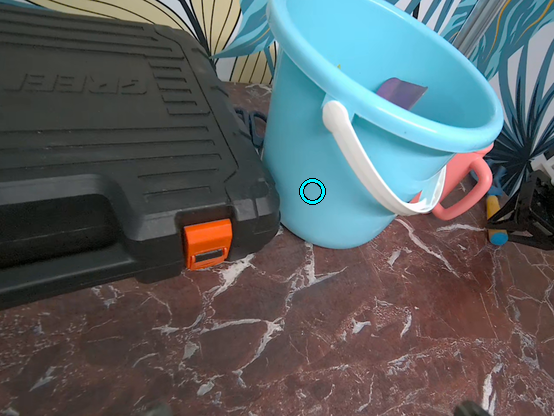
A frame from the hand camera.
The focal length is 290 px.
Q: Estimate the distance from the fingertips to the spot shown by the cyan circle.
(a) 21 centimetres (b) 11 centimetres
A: (a)
